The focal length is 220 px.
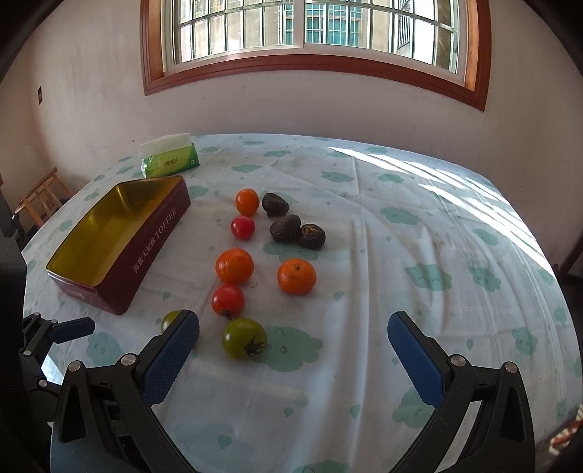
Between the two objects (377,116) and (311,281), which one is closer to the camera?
(311,281)

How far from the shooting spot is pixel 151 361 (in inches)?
2.48

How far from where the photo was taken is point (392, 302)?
21.5 centimetres

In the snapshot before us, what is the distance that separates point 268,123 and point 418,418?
0.961m

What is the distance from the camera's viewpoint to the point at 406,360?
3.27 inches

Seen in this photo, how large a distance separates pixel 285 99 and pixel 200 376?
888mm

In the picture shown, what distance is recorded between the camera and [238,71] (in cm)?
67.0

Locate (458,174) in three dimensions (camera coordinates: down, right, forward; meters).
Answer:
(-0.208, 0.479, 0.489)

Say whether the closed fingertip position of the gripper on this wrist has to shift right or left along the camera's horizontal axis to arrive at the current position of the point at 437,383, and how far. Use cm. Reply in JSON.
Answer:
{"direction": "right", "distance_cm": 5.0}

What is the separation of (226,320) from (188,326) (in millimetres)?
112

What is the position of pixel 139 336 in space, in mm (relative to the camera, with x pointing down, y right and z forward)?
(94, -159, 180)

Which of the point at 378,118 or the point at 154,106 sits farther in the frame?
the point at 154,106

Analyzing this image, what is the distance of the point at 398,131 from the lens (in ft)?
2.319

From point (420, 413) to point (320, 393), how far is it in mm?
94

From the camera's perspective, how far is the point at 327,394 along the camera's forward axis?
0.499ft

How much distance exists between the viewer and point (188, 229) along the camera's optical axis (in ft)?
0.989

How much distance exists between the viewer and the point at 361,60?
565mm

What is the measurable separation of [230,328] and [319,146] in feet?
1.688

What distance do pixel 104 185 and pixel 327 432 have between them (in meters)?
0.726

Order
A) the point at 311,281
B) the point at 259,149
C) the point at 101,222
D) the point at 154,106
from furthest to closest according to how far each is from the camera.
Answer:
the point at 154,106
the point at 259,149
the point at 101,222
the point at 311,281

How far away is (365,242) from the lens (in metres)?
0.281

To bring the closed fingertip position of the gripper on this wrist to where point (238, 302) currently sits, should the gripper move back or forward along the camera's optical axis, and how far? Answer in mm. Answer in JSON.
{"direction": "forward", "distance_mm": 64}

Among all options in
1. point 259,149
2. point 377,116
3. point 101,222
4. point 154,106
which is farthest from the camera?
point 154,106

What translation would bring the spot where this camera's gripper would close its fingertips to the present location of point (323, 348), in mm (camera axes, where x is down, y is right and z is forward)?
(54, 27, 54)

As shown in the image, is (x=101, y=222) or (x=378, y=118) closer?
(x=101, y=222)

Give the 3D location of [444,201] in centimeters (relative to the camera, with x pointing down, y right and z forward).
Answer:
(-9.1, 30.6, 37.0)

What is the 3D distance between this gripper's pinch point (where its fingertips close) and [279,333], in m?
0.079
